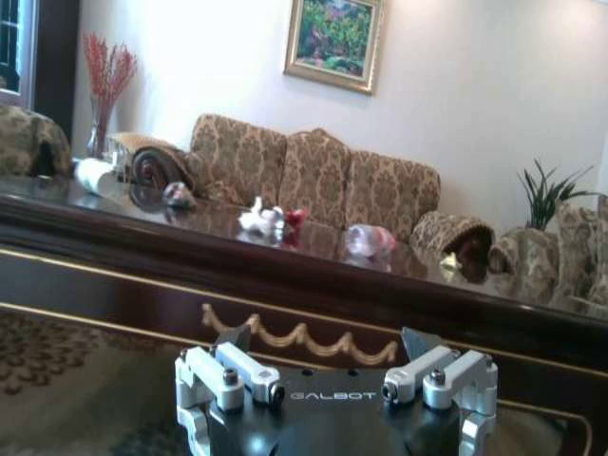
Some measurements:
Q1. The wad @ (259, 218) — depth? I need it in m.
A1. 0.8 metres

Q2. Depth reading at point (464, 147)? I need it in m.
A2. 2.8 metres

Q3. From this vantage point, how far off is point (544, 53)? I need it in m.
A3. 2.8 metres

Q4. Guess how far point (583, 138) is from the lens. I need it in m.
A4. 2.8 metres

